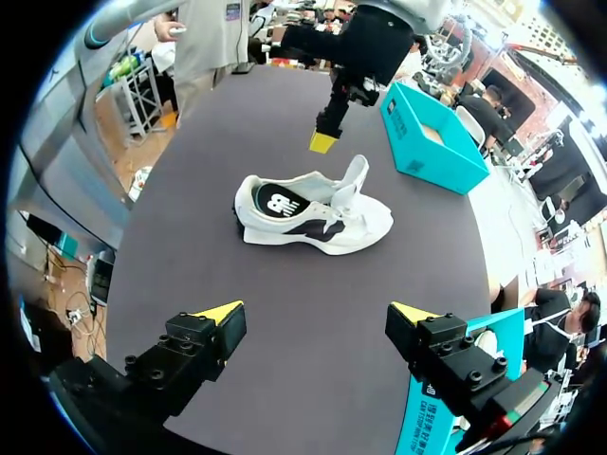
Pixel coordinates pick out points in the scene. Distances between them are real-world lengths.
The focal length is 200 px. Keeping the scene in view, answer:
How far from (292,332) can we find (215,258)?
18.5 centimetres

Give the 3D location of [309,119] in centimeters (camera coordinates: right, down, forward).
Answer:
(-2.3, -33.4, 52.0)

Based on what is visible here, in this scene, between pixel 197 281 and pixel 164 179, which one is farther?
pixel 164 179

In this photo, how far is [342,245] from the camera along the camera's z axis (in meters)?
0.344

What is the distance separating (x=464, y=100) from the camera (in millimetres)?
2492

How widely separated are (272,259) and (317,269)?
0.267ft

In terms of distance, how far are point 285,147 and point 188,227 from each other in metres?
0.292

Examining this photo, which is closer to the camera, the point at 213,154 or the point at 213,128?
the point at 213,154

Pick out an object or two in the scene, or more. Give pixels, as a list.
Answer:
- raised tongue (353, 177)

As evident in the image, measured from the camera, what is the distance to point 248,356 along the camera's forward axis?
10.52 inches

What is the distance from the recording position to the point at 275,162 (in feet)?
1.409

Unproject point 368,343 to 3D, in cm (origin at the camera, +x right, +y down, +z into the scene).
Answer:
(9.3, 20.1, 31.5)

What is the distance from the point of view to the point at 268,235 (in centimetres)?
33.4

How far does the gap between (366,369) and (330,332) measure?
0.104 m

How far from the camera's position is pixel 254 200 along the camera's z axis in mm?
279

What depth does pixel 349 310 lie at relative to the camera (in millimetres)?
335

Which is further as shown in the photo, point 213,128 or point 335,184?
point 213,128

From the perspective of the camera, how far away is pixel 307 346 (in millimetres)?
296
